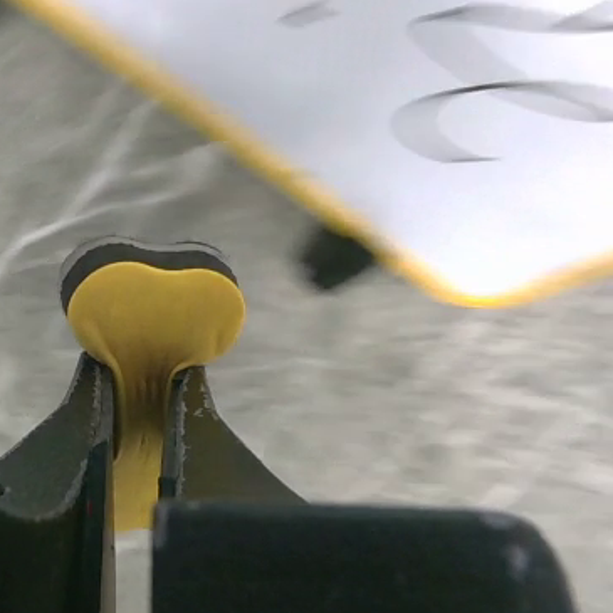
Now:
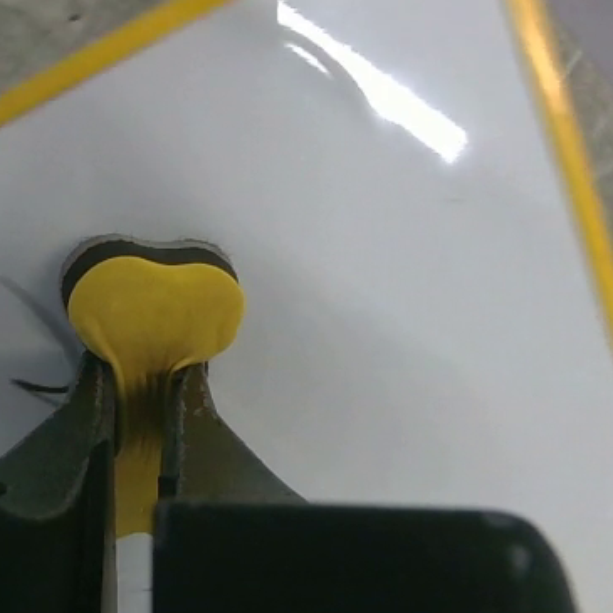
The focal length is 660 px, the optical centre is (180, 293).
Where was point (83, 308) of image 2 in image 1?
moved
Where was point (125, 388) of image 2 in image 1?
moved
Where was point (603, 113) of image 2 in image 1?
out of view
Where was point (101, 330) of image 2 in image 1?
moved
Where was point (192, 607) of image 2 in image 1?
on the gripper
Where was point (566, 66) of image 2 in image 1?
out of view
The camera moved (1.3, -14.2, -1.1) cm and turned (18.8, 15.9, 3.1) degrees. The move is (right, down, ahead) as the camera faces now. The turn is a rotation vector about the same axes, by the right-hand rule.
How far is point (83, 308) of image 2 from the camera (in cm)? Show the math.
In image 1: it moved, so can't triangulate
Estimated depth ≈ 13.0 cm
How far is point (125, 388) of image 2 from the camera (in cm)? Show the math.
In image 1: it moved, so can't triangulate
Estimated depth ≈ 13.5 cm
